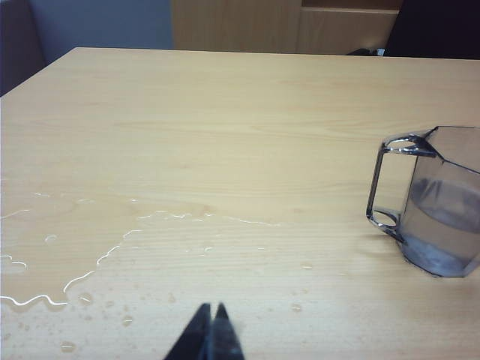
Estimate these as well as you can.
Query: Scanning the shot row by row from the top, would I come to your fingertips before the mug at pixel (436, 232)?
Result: No.
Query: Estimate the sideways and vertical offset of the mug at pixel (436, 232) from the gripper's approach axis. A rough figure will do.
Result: Right by 15 cm and down by 8 cm.
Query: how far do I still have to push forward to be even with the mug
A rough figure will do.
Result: 14 cm.
